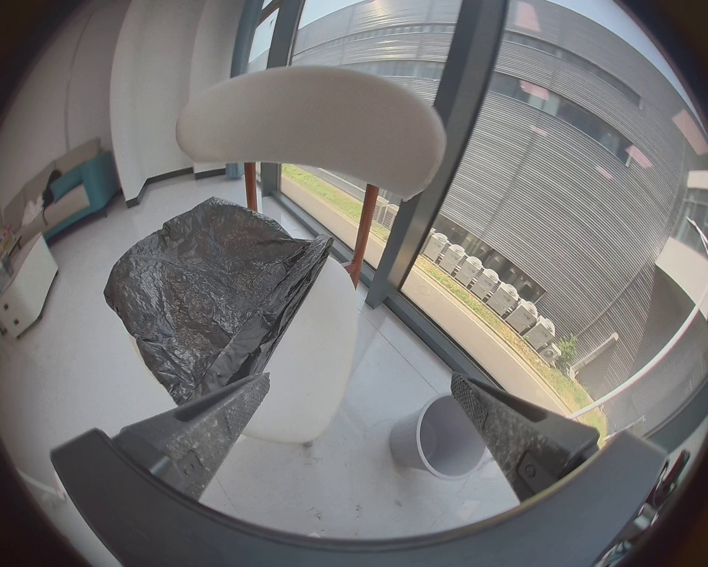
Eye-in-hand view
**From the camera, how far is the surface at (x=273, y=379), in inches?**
8.7 inches

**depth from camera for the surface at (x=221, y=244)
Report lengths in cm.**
32.5 centimeters

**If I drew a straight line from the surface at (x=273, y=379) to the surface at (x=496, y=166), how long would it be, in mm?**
805 millimeters

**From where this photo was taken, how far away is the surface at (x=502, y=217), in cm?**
52.7 centimeters

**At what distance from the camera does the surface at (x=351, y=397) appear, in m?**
0.608 meters

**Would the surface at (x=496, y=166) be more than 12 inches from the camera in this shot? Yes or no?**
yes

